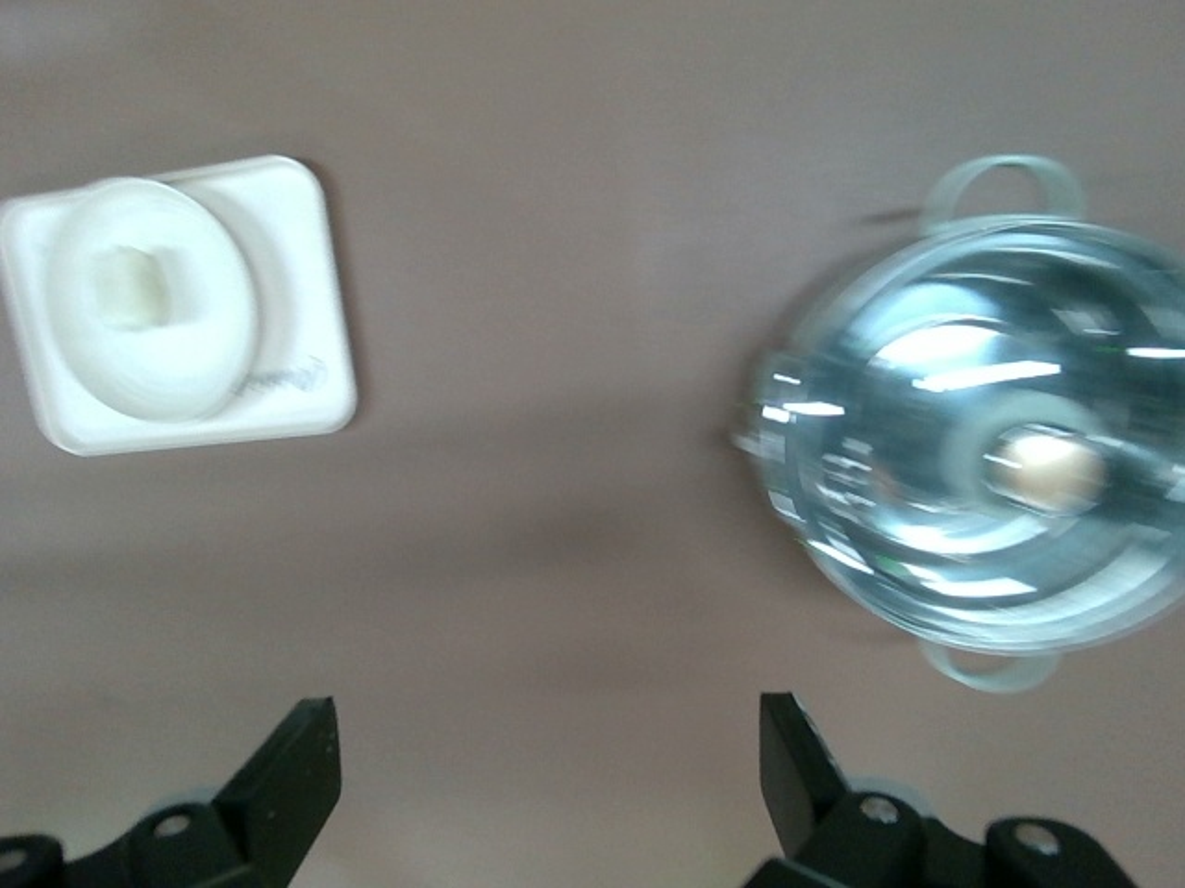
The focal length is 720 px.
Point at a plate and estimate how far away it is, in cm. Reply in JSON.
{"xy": [195, 361], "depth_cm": 60.9}
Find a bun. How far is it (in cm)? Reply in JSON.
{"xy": [134, 287], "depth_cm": 60.0}
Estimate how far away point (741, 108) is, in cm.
49.9
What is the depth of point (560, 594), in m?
0.59
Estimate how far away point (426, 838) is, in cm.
65.9
